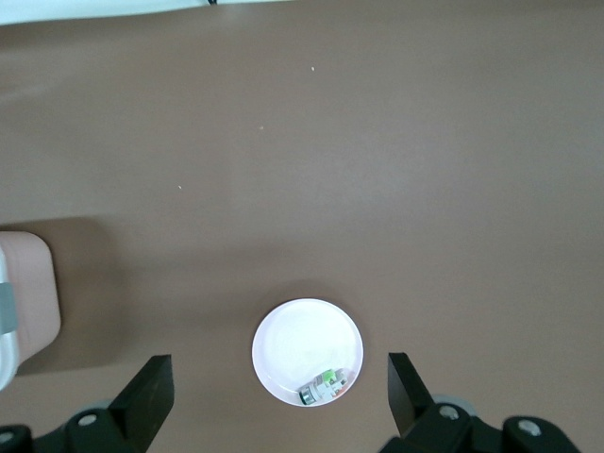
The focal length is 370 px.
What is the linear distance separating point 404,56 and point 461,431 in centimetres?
61.7

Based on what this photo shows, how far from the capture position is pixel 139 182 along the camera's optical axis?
0.606 m

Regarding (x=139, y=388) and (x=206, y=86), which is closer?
(x=139, y=388)

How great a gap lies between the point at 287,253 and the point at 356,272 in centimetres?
12.0

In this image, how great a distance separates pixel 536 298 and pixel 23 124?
91.2 centimetres

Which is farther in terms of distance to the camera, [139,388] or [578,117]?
[578,117]

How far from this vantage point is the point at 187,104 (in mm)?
600

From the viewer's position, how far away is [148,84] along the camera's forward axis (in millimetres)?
598

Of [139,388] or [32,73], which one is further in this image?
[32,73]

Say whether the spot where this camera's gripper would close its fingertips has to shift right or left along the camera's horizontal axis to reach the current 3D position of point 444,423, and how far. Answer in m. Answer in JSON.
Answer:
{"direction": "right", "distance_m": 0.049}

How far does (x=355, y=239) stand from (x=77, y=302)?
0.482 metres

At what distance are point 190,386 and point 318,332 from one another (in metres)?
0.241

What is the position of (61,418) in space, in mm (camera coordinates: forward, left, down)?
(624, 418, 329)

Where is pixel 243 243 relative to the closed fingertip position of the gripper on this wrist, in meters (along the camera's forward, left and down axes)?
(0.448, 0.092, -0.033)

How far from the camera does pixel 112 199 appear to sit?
1.991 ft

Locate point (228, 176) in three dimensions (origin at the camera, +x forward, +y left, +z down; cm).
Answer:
(60.6, 12.5, -8.6)

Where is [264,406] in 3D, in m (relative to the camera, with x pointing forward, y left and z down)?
(0.626, 0.068, 0.307)

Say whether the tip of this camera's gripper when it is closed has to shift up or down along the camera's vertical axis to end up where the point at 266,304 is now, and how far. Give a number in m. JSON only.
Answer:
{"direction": "down", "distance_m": 0.069}

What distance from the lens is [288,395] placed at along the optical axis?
2.002ft

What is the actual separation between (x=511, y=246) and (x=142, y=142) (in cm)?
64.4

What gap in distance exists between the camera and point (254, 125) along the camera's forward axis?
60.2 centimetres

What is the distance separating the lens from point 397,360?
140 mm

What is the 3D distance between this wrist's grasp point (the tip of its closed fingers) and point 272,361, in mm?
480

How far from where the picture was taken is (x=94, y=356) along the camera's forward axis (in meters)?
0.620

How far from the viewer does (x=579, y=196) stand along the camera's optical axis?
0.611 metres
